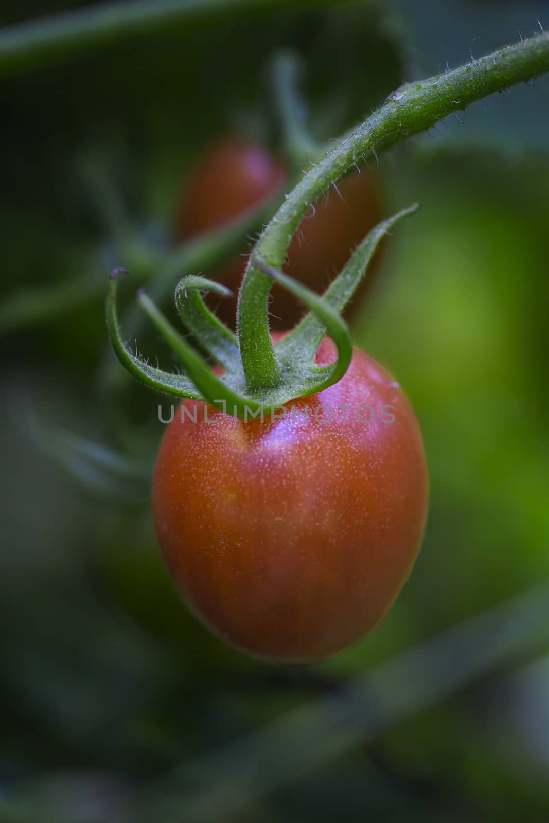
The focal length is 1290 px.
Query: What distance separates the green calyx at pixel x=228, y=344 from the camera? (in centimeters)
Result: 13.9
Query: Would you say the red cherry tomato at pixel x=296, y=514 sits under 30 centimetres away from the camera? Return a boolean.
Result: True
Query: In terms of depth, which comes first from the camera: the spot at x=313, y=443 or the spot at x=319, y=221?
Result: spot at x=313, y=443
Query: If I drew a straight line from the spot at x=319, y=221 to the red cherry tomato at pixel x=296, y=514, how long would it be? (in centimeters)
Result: 7.3
